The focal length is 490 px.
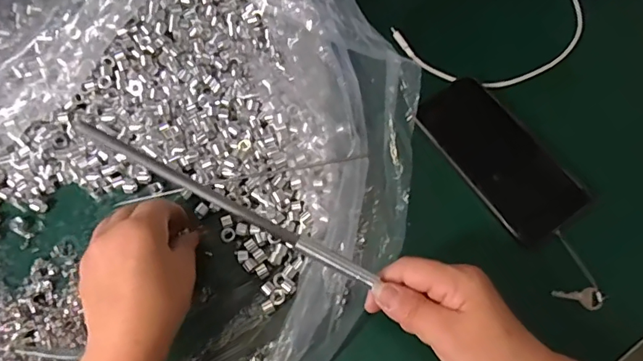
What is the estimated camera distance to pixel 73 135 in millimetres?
444

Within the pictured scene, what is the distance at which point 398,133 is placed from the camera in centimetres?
41.7

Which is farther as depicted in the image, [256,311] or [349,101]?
[349,101]

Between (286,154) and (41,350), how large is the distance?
0.809 ft

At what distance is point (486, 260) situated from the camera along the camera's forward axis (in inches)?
17.18

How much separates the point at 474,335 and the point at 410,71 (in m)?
0.22

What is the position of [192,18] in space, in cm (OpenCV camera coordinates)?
(-12.3, -15.5, 46.9)

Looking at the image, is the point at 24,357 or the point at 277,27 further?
the point at 277,27

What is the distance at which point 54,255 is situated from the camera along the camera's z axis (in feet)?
1.36

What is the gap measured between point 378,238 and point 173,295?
17.2 cm

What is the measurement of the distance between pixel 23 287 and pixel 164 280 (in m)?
0.16

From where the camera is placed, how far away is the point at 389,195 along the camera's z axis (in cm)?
41.3

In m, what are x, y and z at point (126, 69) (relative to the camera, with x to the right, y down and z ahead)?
(-0.181, -0.103, 0.457)

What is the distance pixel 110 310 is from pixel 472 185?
0.30m

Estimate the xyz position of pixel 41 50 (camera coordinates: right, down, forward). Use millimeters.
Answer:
(-256, -119, 449)

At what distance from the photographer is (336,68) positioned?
448 millimetres

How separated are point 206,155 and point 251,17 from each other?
0.14 m

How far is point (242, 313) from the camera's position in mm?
395

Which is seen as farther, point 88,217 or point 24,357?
point 88,217

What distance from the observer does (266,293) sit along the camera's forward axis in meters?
0.39

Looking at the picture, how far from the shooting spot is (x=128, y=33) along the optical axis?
462mm
